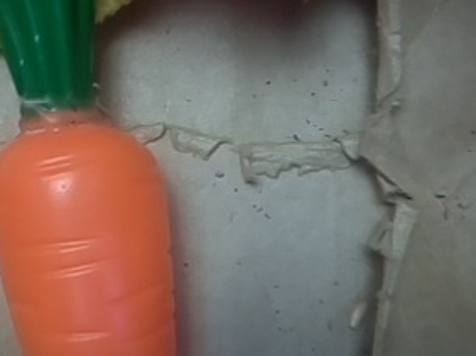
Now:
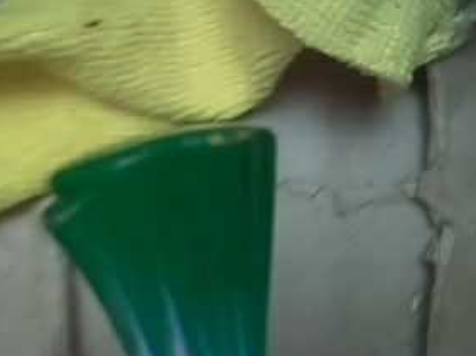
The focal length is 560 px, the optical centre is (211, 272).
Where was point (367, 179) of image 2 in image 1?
[288, 131]
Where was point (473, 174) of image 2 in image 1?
[442, 129]
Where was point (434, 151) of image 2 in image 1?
[385, 86]
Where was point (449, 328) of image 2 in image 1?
[406, 351]
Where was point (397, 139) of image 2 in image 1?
[334, 75]
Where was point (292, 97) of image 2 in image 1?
[183, 8]
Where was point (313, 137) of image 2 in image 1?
[210, 65]
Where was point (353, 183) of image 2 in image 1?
[269, 135]
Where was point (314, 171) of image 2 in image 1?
[213, 117]
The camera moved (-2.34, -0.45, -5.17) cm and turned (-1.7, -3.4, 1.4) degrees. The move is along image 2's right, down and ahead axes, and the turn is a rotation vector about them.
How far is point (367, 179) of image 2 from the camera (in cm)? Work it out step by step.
Match in image 1: (288, 131)
Lens distortion: small
Without the rotation = (288, 131) rotated by (1.7, 3.4, -1.4) degrees = (319, 109)
Disparity in y = 109 − 179 = -70 px
Pixels from centre = 109 − 272 = -163 px
Depth = (focal length × move down − pixels from centre × move ahead) / disparity = (560 × (-0.45) − (-163) × (-5.17)) / (-70) = (-252 − 842.71) / (-70) = -1094.71 / (-70) = 15.6 cm
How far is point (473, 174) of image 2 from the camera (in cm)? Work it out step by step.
Match in image 1: (442, 129)
Lens distortion: too large to triangulate
Estimated depth ≈ 15.6 cm
